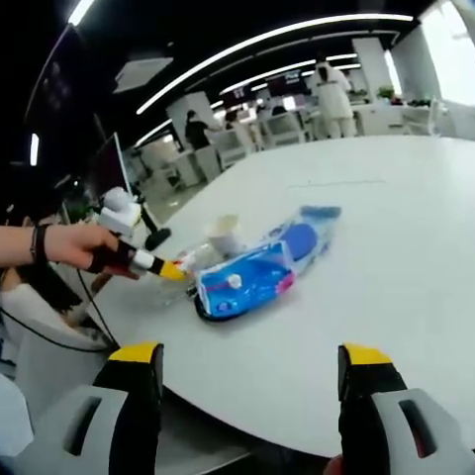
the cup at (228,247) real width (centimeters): 5.3
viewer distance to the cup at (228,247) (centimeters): 34.6
